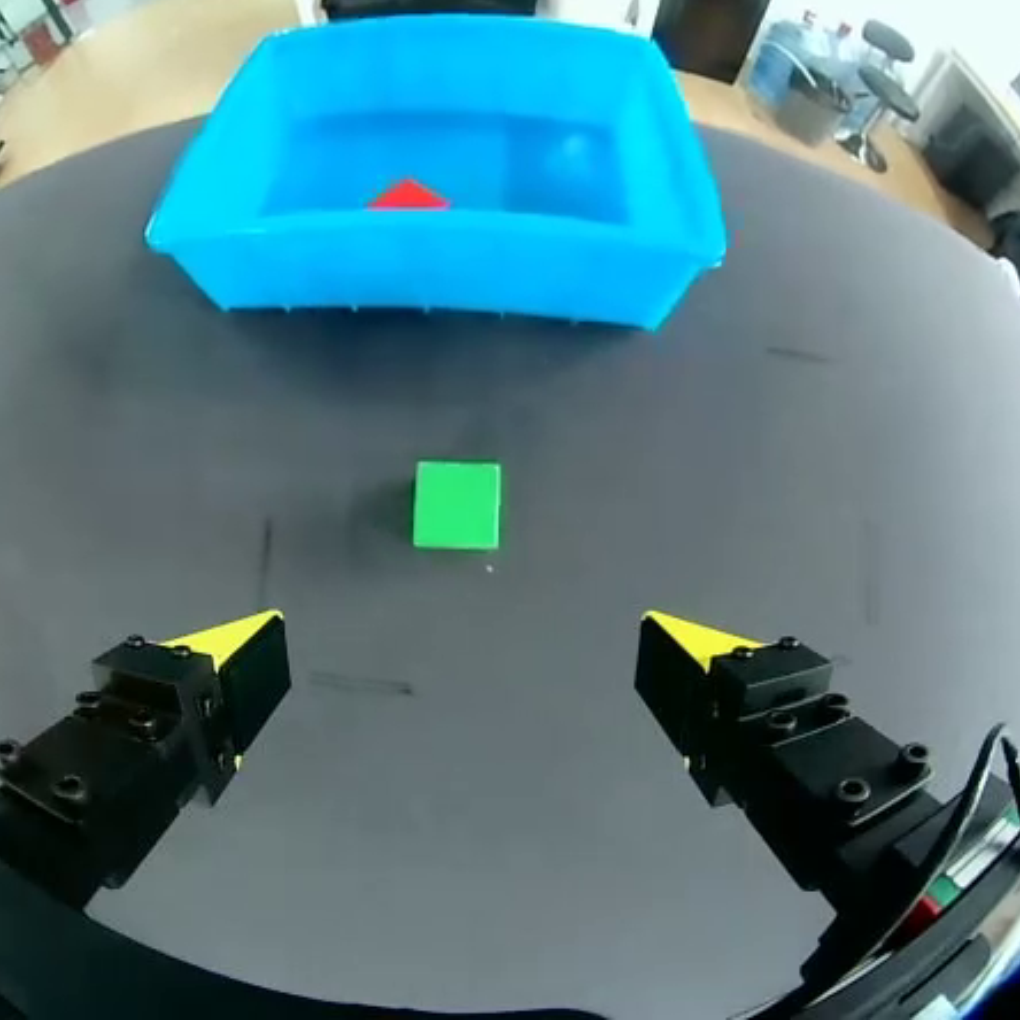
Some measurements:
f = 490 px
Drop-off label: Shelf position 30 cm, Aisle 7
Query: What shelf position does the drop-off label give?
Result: The label gives a shelf position of 30 cm.
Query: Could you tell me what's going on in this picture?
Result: An open black gripper with yellow-edged jaws is over a dark grey table holding a green cube and a blue plastic bin with something red inside.
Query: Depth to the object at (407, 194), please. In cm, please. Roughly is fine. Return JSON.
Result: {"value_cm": 20}
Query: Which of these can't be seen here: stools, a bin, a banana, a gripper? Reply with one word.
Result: Banana
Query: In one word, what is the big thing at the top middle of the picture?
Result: Bin
